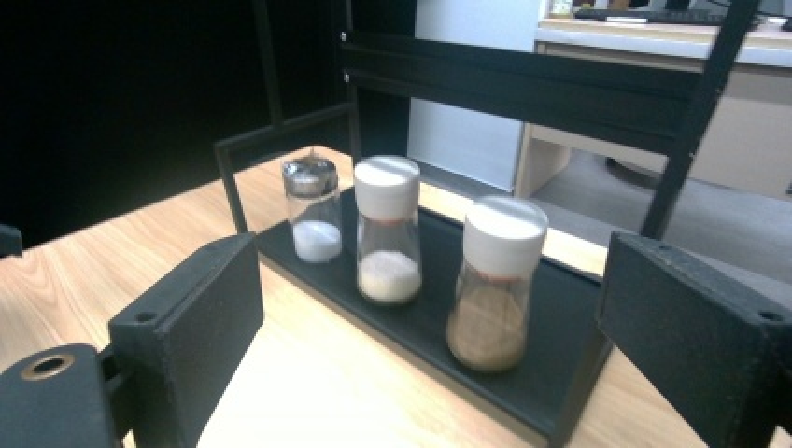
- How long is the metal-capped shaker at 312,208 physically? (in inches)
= 4.7
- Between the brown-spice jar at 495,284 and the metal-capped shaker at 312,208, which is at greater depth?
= metal-capped shaker
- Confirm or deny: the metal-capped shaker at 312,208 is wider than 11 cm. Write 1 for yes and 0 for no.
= 0
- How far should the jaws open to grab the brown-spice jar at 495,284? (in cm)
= 5.1
